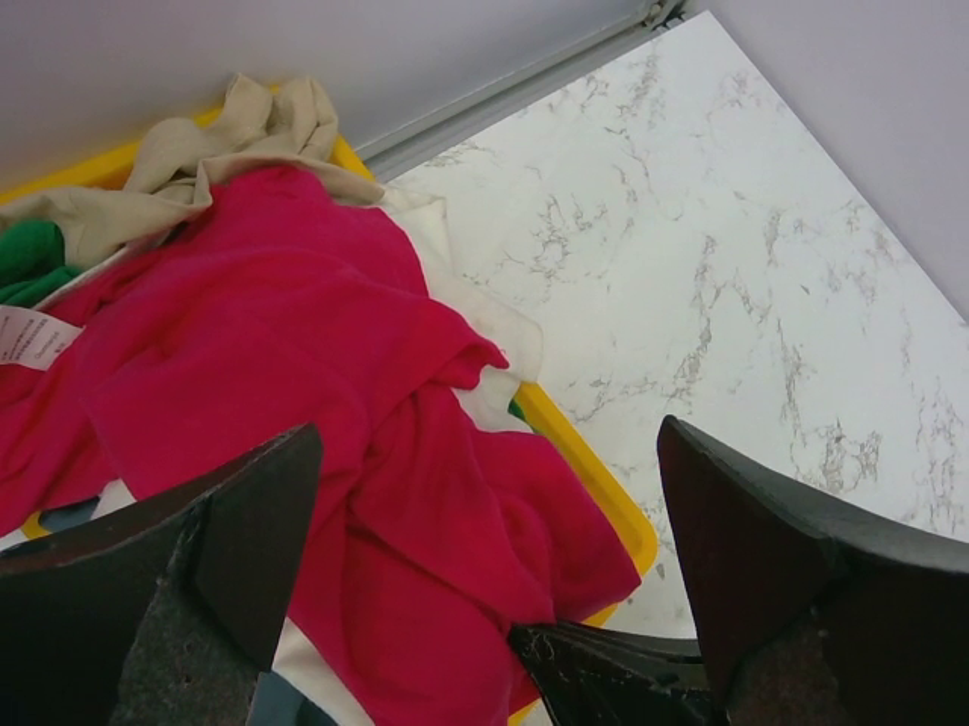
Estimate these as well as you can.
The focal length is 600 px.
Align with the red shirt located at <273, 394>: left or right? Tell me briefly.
left
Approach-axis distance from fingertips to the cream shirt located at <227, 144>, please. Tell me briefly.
Around 21.5 cm to go.
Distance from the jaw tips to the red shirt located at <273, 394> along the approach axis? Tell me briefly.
5.3 cm or so.
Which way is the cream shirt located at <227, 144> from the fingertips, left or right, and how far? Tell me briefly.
14.2 cm to the left, roughly.
